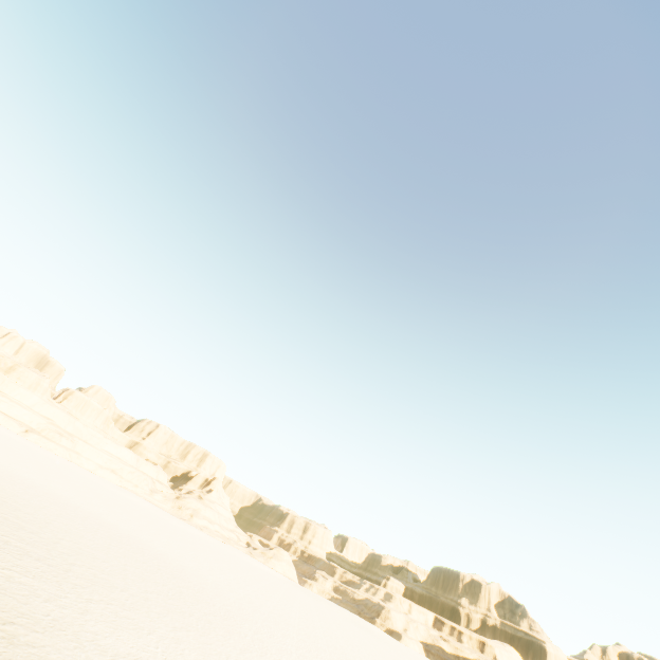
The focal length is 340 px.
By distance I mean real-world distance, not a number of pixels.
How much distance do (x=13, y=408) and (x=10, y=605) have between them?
282 ft

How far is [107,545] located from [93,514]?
10.2 meters

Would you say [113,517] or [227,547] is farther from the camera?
[227,547]

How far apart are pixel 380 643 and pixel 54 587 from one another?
60.5m

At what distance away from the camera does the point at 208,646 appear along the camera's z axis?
13.4m

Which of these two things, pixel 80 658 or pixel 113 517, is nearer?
pixel 80 658

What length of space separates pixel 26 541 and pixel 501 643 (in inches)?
4000

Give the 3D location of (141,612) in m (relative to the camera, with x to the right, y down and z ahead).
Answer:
(-7.41, 11.08, 13.08)

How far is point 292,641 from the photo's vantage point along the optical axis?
2215 centimetres

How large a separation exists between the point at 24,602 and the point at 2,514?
9354 millimetres

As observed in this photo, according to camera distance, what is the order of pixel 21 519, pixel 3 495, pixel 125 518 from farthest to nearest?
pixel 125 518 > pixel 3 495 > pixel 21 519

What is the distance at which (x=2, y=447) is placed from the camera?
1525 inches

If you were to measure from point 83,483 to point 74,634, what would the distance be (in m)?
49.3

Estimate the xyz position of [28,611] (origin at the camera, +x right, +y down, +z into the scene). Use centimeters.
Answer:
(-814, 759, 895)

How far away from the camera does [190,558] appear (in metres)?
33.3

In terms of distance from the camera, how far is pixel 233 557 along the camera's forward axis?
6165 centimetres

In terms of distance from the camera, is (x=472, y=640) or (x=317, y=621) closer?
(x=317, y=621)

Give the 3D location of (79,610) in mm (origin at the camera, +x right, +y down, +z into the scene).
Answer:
(-7942, 8905, 10564)

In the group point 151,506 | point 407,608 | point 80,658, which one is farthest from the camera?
point 407,608

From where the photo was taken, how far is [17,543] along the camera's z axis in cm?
1323

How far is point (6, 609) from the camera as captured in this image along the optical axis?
8.53m

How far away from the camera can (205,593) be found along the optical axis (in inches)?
870

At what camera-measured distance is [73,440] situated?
76902 millimetres
